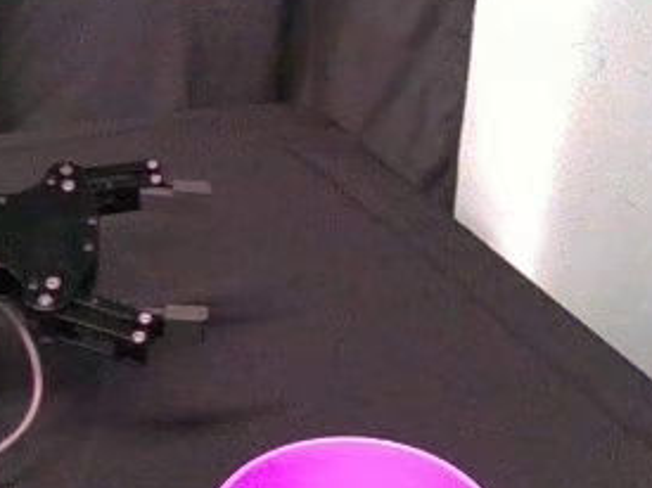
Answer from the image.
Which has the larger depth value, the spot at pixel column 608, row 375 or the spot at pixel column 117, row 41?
the spot at pixel column 117, row 41
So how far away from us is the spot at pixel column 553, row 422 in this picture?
roughly 50.1 centimetres
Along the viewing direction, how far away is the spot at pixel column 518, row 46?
roughly 107.9 centimetres
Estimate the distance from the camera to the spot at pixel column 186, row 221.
roughly 68.6 centimetres
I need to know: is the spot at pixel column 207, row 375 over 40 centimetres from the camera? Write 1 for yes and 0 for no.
1
